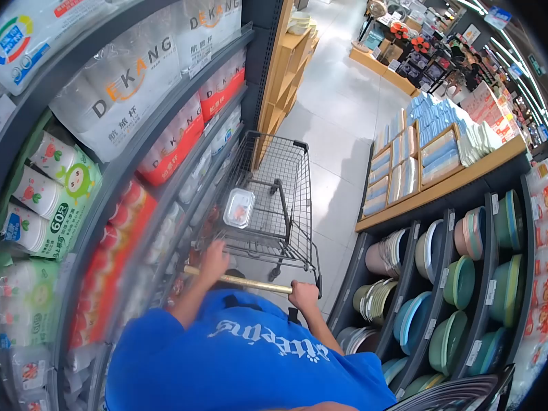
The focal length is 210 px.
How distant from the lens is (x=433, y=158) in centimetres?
107.2

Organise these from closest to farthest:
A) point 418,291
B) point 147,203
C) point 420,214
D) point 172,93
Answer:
point 172,93
point 147,203
point 418,291
point 420,214

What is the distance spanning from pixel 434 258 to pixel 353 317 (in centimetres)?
92.5

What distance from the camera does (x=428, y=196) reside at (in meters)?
1.041

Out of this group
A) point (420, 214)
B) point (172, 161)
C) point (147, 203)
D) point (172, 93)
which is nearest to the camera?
point (172, 93)

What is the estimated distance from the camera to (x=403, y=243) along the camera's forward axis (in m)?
1.241

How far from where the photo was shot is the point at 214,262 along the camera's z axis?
2.031 feet

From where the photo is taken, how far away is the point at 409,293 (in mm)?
1011

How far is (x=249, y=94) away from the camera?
3.068 feet

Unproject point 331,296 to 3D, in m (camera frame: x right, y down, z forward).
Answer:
(0.515, 0.785, 1.682)

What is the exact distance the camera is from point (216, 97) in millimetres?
697

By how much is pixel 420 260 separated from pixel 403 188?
55.4 centimetres

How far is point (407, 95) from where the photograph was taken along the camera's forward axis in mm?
2712

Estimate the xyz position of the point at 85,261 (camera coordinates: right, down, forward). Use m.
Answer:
(-0.416, 0.122, 0.314)

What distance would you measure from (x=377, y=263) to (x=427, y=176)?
2.447 feet

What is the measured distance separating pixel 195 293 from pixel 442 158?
1440 millimetres

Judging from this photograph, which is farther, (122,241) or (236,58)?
(236,58)

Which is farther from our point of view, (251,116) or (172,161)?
(251,116)

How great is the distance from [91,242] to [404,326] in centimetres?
134.9

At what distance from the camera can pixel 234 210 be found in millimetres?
1217

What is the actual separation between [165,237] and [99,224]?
49.9cm

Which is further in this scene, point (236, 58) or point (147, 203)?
point (236, 58)

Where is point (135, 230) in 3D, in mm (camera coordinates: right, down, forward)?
(-430, 75, 554)
